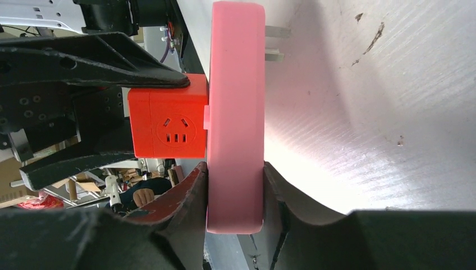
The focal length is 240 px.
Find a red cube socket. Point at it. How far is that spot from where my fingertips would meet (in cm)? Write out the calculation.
Where the fingertips would meet: pixel (236, 166), depth ≈ 14.9 cm
Red cube socket: pixel (165, 109), depth ≈ 18.1 cm
Ahead = object depth − fingertip depth = 18.1 − 14.9 = 3.2 cm
Right of the fingertips ≈ -5.3 cm
Down from the fingertips ≈ -3.8 cm
Straight-line distance = √(ahead² + right² + down²) = √(3.2² + (-5.3)² + (-3.8)²) = 7.3 cm
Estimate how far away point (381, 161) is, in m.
0.14
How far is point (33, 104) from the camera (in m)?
0.18
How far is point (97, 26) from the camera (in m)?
0.41
